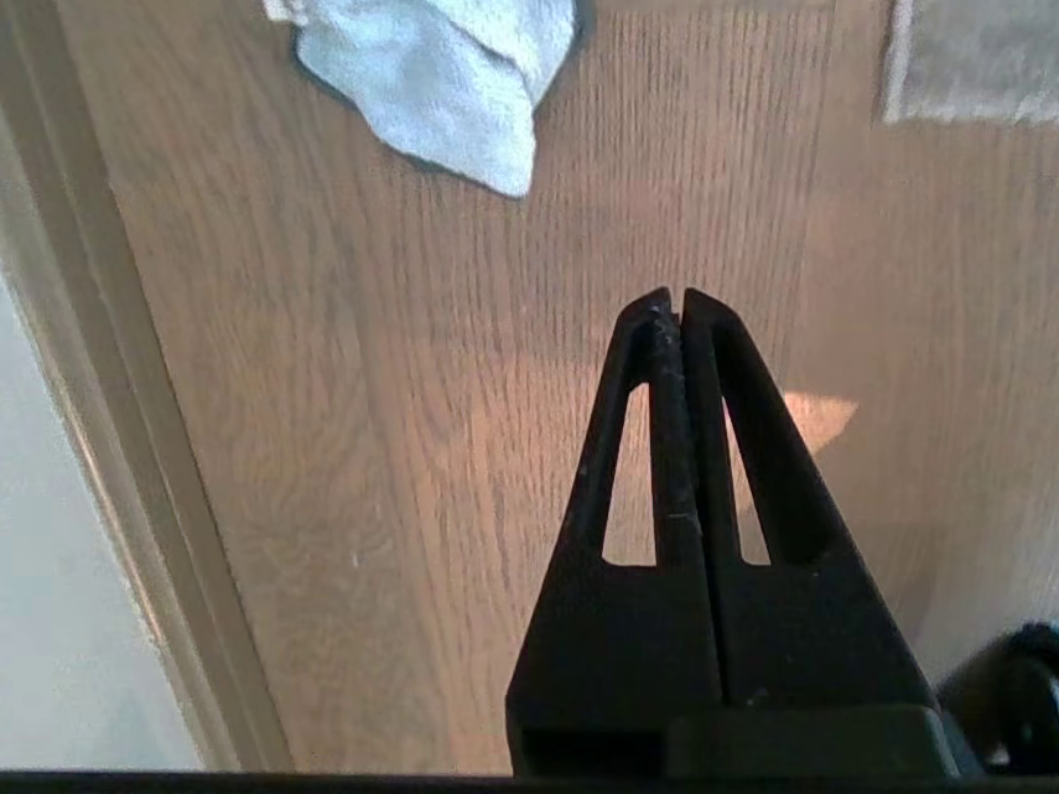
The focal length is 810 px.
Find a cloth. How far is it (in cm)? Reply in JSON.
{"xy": [440, 34], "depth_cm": 32.8}
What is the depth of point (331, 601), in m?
0.582
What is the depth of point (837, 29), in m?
0.388
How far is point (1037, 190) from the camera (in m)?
0.432
